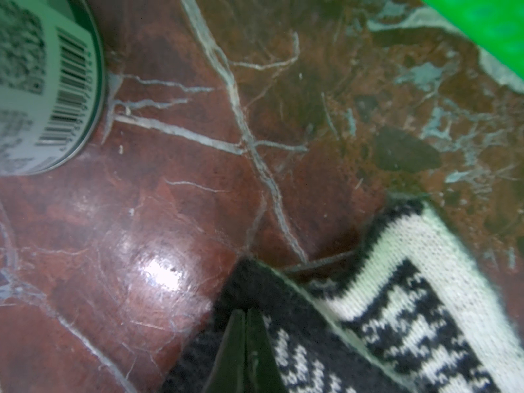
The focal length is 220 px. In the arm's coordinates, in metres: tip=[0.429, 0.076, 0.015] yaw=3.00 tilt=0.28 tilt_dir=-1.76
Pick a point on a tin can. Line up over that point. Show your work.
Tin can: at (19, 85)
Where the gripper would land: (246, 314)
Error right in the image ≈ -0.053 m
Error up in the image ≈ 0.081 m
Image right, in the arm's axes = (cos(yaw), sin(yaw)) = (cos(3.00), sin(3.00)) = (-0.990, 0.141)
Image up, in the arm's axes = (-sin(yaw), cos(yaw)) = (-0.141, -0.990)
Move = error right * image right + error up * image up = -0.053 * (-0.990, 0.141) + 0.081 * (-0.141, -0.990) = (0.041, -0.088) m
New position = tip + move = (0.429, 0.076) + (0.041, -0.088) = (0.470, -0.012) m
Length of the move = sqrt(0.041^2 + (-0.088)^2) = 0.097 m
Lined up before moving (within 0.02 m)? 0.097 >= 0.02, so no
